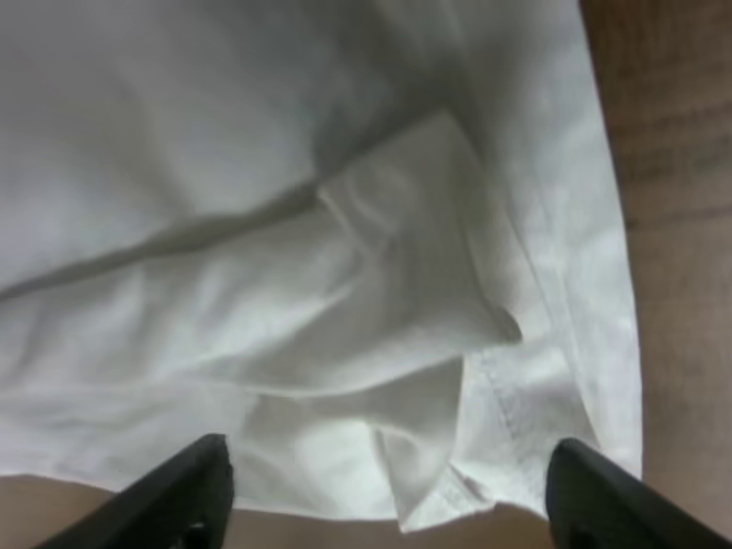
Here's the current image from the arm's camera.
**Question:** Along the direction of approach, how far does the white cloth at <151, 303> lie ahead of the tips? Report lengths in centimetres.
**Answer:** Around 4.5 cm to go.

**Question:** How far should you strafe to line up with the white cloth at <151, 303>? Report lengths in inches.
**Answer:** 2.5 in to the left, more or less.

